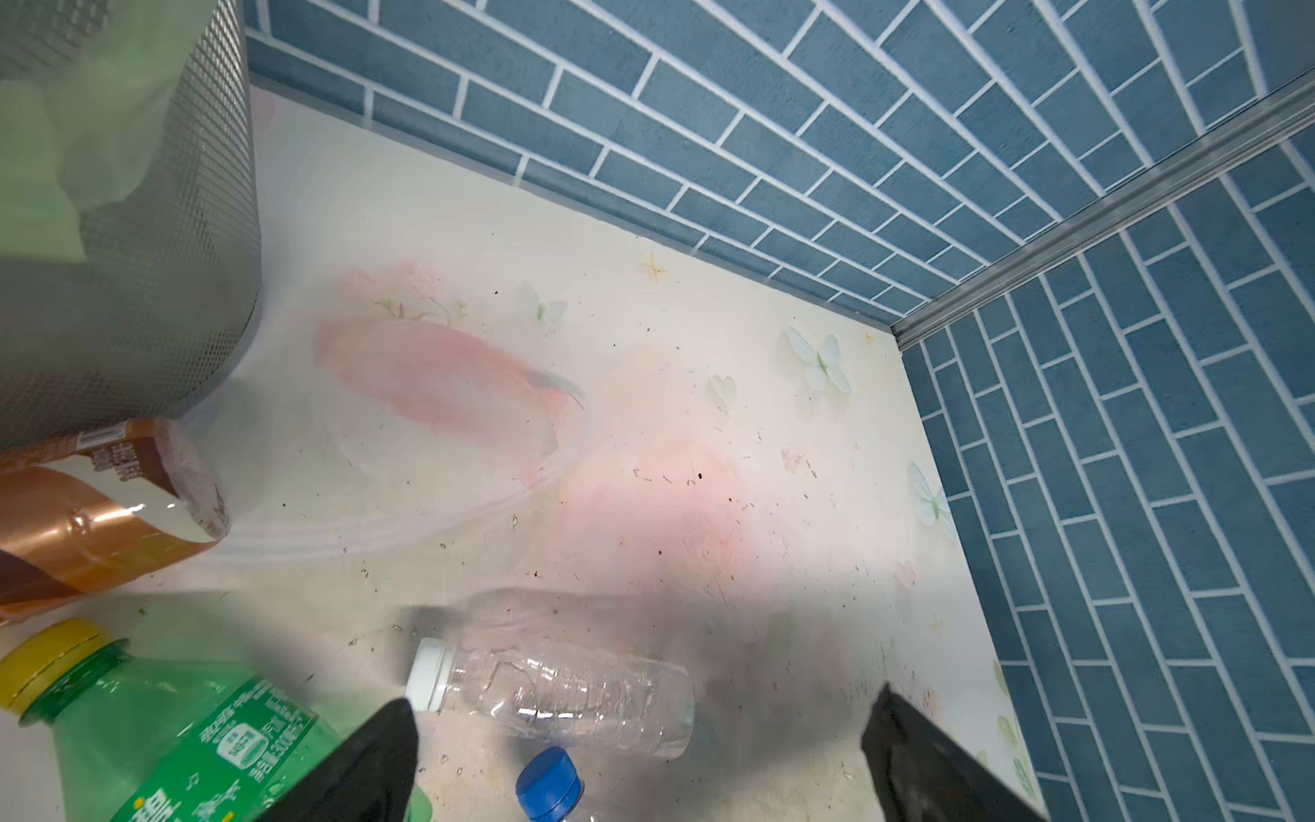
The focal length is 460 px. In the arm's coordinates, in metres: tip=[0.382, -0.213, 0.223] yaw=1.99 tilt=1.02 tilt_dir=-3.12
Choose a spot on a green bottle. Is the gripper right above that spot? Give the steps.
Green bottle: pixel (180, 740)
Going straight down, the gripper lands at: (444, 696)
Error right in the image: about -0.093 m
Error up in the image: about -0.011 m
Image right, in the arm's axes = (cos(yaw), sin(yaw)) = (cos(1.99), sin(1.99)) = (-0.407, 0.913)
Image up, in the arm's axes = (-sin(yaw), cos(yaw)) = (-0.913, -0.407)
Move = error right * image right + error up * image up = -0.093 * (-0.407, 0.913) + (-0.011) * (-0.913, -0.407) = (0.048, -0.080) m
Target = tip + move = (0.382, -0.213) + (0.048, -0.080) = (0.430, -0.293) m
Distance to move = sqrt(0.048^2 + (-0.080)^2) = 0.093 m
Lined up (within 0.02 m)? 0.093 >= 0.02, so no
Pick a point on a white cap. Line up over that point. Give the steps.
White cap: pixel (431, 669)
Going straight down, the gripper lands at: (444, 696)
Error right in the image: about -0.007 m
Error up in the image: about 0.011 m
Image right, in the arm's axes = (cos(yaw), sin(yaw)) = (cos(1.99), sin(1.99)) = (-0.407, 0.913)
Image up, in the arm's axes = (-sin(yaw), cos(yaw)) = (-0.913, -0.407)
Move = error right * image right + error up * image up = -0.007 * (-0.407, 0.913) + 0.011 * (-0.913, -0.407) = (-0.007, -0.011) m
Target = tip + move = (0.382, -0.213) + (-0.007, -0.011) = (0.375, -0.224) m
Distance to move = sqrt((-0.007)^2 + (-0.011)^2) = 0.013 m
Lined up before the move (within 0.02 m)? 0.013 < 0.02, so yes
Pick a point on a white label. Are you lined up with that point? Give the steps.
White label: pixel (98, 438)
Going straight down, the gripper lands at: (444, 696)
Error right in the image: about -0.147 m
Error up in the image: about 0.088 m
Image right, in the arm's axes = (cos(yaw), sin(yaw)) = (cos(1.99), sin(1.99)) = (-0.407, 0.913)
Image up, in the arm's axes = (-sin(yaw), cos(yaw)) = (-0.913, -0.407)
Move = error right * image right + error up * image up = -0.147 * (-0.407, 0.913) + 0.088 * (-0.913, -0.407) = (-0.021, -0.170) m
Target = tip + move = (0.382, -0.213) + (-0.021, -0.170) = (0.361, -0.383) m
Distance to move = sqrt((-0.021)^2 + (-0.170)^2) = 0.171 m
Lined up (within 0.02 m)? 0.171 >= 0.02, so no
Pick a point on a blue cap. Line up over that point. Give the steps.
Blue cap: pixel (550, 789)
Going straight down, the gripper lands at: (444, 696)
Error right in the image: about 0.057 m
Error up in the image: about -0.041 m
Image right, in the arm's axes = (cos(yaw), sin(yaw)) = (cos(1.99), sin(1.99)) = (-0.407, 0.913)
Image up, in the arm's axes = (-sin(yaw), cos(yaw)) = (-0.913, -0.407)
Move = error right * image right + error up * image up = 0.057 * (-0.407, 0.913) + (-0.041) * (-0.913, -0.407) = (0.014, 0.069) m
Target = tip + move = (0.382, -0.213) + (0.014, 0.069) = (0.396, -0.144) m
Distance to move = sqrt(0.014^2 + 0.069^2) = 0.070 m
Lined up before the move (within 0.02 m)? 0.070 >= 0.02, so no
